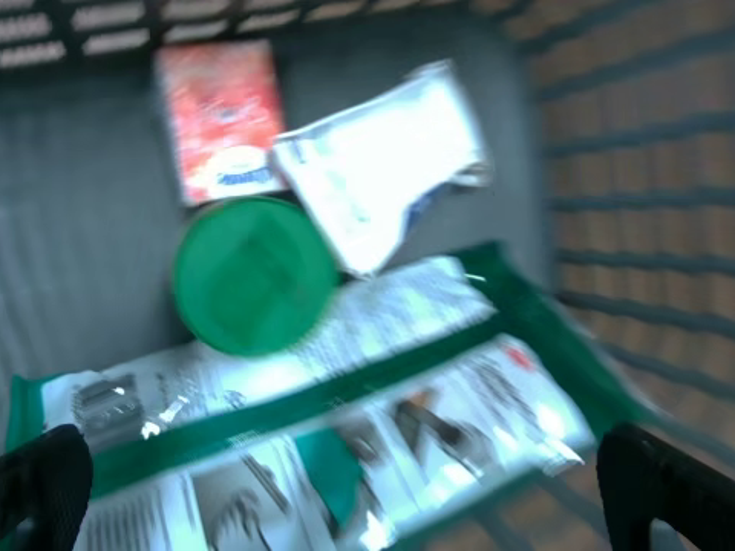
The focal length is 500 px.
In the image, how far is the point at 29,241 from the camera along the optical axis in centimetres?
23.8

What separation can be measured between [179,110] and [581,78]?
220mm

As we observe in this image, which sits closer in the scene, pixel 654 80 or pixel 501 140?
pixel 654 80

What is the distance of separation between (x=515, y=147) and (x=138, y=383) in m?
0.265

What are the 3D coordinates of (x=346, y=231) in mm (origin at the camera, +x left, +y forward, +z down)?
(12, 273, -24)

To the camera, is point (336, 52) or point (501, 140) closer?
point (336, 52)

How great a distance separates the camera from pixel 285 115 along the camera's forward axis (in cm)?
26.8

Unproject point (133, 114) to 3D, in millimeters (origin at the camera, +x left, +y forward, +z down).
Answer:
(120, 249, -83)

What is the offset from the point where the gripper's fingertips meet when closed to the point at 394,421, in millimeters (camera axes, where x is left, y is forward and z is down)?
(-18, 156, 40)

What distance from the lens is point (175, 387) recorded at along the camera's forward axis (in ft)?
0.749

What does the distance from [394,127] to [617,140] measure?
0.405 ft

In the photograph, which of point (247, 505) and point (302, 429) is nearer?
point (247, 505)

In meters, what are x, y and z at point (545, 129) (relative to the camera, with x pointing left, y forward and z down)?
(-0.113, 0.321, -0.093)

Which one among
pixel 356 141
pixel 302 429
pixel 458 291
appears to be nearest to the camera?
pixel 302 429

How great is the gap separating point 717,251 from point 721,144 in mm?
51

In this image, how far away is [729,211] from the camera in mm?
237

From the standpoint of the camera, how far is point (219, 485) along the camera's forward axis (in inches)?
8.69

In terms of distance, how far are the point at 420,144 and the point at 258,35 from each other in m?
0.106

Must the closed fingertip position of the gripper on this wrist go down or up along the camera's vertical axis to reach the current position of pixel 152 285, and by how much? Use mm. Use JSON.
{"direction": "up", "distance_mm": 29}

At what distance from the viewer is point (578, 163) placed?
0.307 meters

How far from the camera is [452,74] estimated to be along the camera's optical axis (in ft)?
1.001

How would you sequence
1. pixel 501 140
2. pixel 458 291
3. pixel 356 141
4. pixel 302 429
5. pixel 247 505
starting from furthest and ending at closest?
pixel 501 140 → pixel 458 291 → pixel 356 141 → pixel 302 429 → pixel 247 505

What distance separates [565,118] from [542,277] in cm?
10.5

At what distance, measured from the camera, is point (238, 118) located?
0.248 m

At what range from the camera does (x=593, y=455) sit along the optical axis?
0.816 ft

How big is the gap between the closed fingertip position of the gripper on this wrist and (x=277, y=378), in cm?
15.6

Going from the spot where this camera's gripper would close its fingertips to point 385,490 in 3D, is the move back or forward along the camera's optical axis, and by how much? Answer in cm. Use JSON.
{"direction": "forward", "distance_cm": 13.7}
